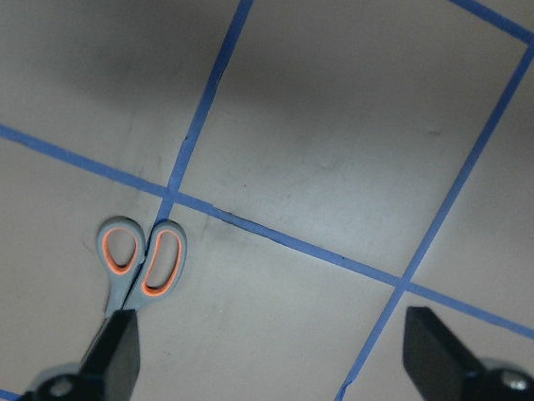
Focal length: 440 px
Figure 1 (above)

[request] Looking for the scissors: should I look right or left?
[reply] left
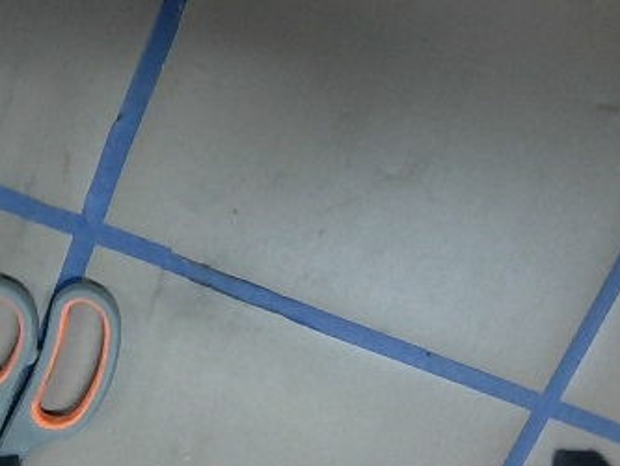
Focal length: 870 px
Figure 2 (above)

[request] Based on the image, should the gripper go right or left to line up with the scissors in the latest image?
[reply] left
